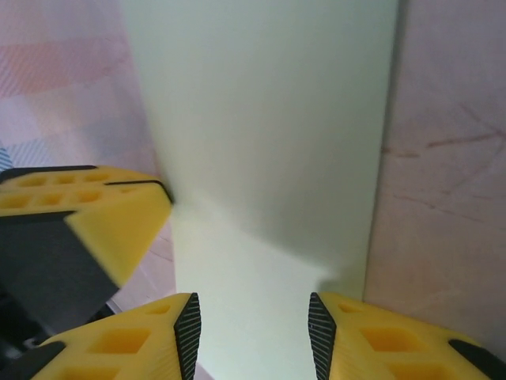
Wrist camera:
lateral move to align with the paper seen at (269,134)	right: 0.4 cm
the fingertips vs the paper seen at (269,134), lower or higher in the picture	lower
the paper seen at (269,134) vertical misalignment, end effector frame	up: 5.0 cm
